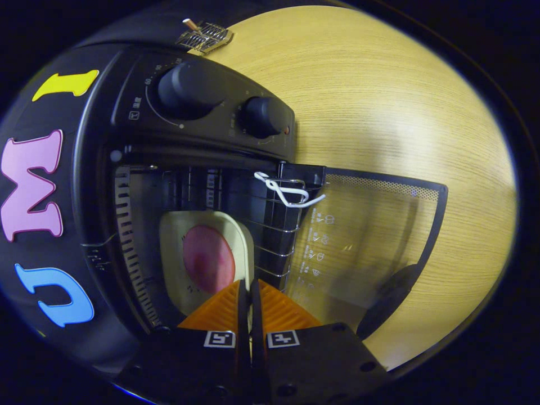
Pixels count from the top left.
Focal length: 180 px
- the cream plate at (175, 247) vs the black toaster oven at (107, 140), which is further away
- The cream plate, I'd say.
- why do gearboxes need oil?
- Oil lubricates the gears, cutting friction and wear and carrying heat away.
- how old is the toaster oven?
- I can't tell the oven's age from the photo.
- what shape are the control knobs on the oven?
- The knobs are round.
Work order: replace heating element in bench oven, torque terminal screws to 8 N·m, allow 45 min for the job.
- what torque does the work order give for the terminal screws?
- The work order gives 8 N·m for the terminal screws.
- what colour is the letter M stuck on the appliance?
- pink
